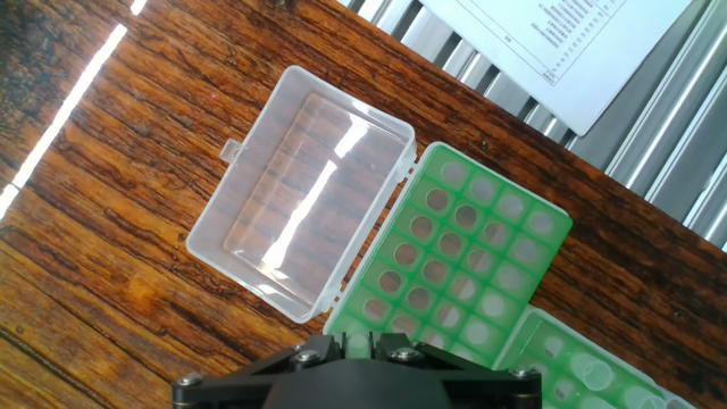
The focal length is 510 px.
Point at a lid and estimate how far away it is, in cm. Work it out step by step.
Location: (322, 160)
Edge pixels: (244, 285), (351, 97)
Size in pixels = sqrt((351 - 244)^2 + (285 - 97)^2) = 216 px
Actual size: about 16.6 cm
Depth = focal length * actual size / size in pixels = 510 * 16.6 / 216 = 39.2 cm
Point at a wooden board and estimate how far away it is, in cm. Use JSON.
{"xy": [125, 317], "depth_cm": 39.6}
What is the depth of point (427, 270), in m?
0.272
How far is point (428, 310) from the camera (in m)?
0.272
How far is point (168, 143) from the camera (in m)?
0.396
